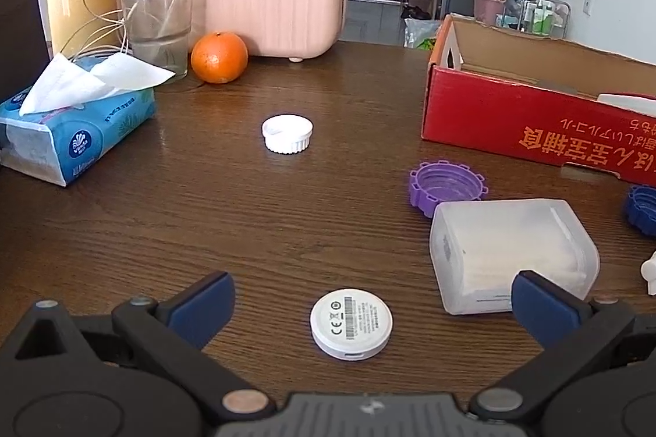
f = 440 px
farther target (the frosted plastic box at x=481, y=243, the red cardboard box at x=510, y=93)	the red cardboard box
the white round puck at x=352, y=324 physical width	4.0 cm
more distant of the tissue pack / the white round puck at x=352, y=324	the tissue pack
